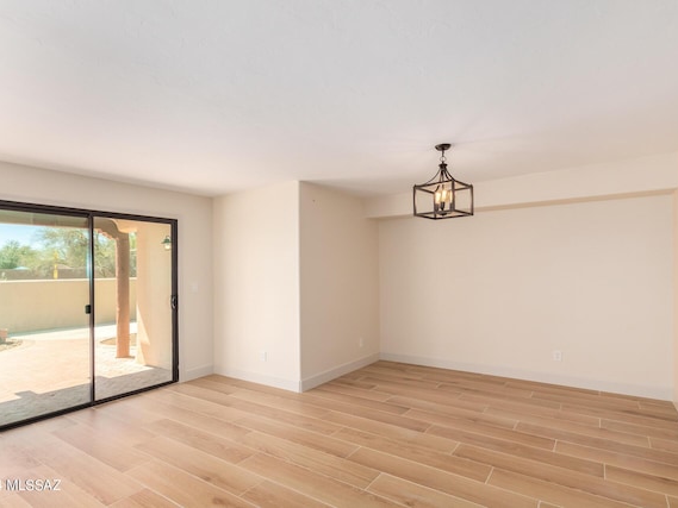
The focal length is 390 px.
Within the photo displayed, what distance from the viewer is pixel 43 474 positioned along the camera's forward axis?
111 inches

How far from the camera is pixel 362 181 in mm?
4659

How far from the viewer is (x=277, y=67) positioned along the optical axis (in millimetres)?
2011

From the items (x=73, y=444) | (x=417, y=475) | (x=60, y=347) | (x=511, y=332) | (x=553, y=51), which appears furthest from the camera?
(x=511, y=332)

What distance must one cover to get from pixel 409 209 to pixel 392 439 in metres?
3.04

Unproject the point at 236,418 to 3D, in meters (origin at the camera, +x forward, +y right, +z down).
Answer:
(3.79, -0.99, 1.60)

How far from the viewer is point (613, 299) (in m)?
4.40

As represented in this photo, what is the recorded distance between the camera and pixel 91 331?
4.26m

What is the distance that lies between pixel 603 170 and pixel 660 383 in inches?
92.6

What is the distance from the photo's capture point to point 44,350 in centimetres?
392

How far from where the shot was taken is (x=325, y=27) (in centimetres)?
169

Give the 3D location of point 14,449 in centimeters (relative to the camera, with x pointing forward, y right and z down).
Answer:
(320, -265, 160)

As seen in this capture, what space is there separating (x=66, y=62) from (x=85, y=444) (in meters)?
2.98

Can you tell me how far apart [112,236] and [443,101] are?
3926 mm

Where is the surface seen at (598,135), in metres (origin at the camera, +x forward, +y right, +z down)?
(3.11, 2.08, -0.95)

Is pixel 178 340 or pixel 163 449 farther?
pixel 178 340

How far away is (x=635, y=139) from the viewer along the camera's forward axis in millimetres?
3258

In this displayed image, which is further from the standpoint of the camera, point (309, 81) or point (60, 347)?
point (60, 347)

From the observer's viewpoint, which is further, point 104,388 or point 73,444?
point 104,388

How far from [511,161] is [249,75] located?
2.82 metres

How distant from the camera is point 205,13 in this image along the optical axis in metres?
1.58

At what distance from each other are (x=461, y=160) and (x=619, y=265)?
2294mm

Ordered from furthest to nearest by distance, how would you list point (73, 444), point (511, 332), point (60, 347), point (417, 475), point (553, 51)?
point (511, 332) > point (60, 347) > point (73, 444) > point (417, 475) > point (553, 51)
